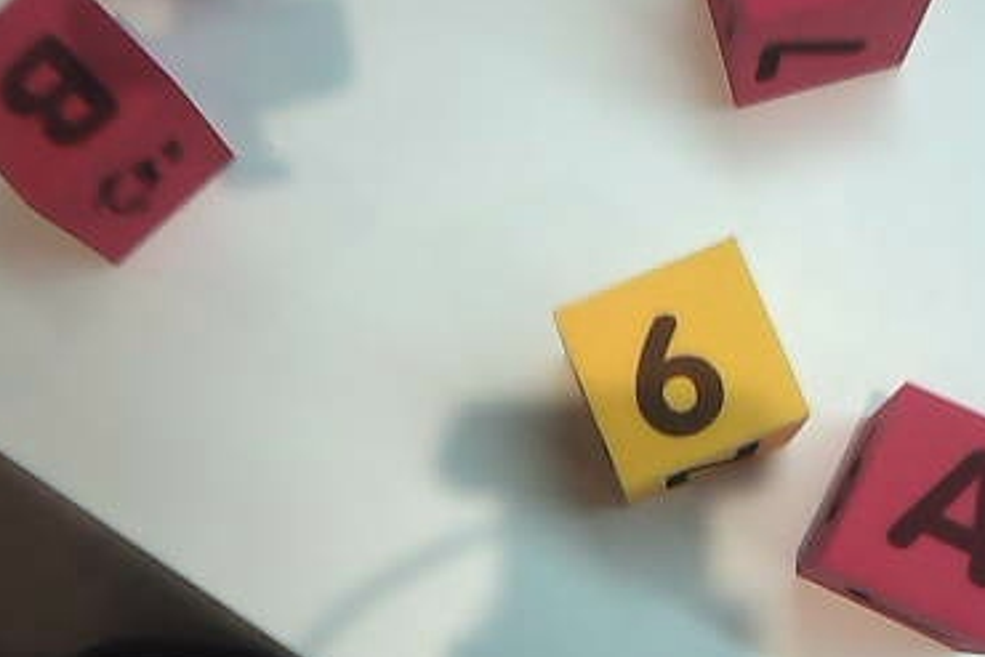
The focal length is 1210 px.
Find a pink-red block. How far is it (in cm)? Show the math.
Pixel: (51, 89)
Endpoints: (8, 182), (146, 54)
Span in pixels = √((146 − 8)² + (182 − 54)²) = 188 px
Real span ≈ 4.9 cm
Depth = focal length × real span / span in pixels = 1210 × 4.9 / 188 = 31.5 cm
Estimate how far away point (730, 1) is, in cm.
32.9
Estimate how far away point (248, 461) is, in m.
0.36
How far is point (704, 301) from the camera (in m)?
0.30
